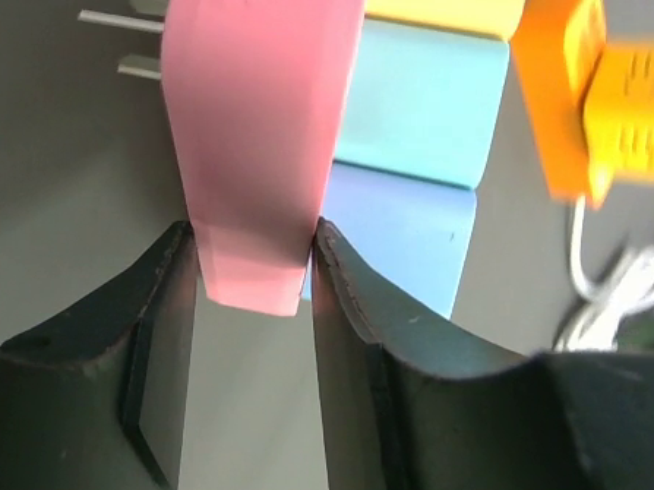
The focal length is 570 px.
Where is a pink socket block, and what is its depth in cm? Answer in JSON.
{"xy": [265, 13], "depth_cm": 8.3}
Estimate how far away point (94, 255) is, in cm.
17.4
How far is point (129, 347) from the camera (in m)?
0.075
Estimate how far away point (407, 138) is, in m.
0.148
